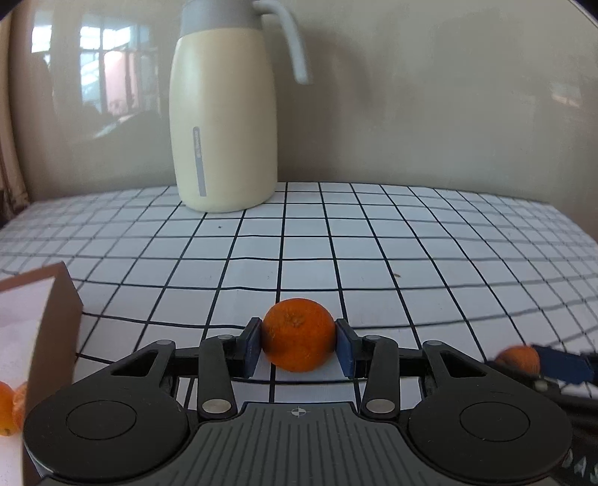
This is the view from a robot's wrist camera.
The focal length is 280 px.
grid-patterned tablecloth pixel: column 336, row 246
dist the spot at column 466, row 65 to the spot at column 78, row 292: 601 mm.
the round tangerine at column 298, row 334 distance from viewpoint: 127 mm.
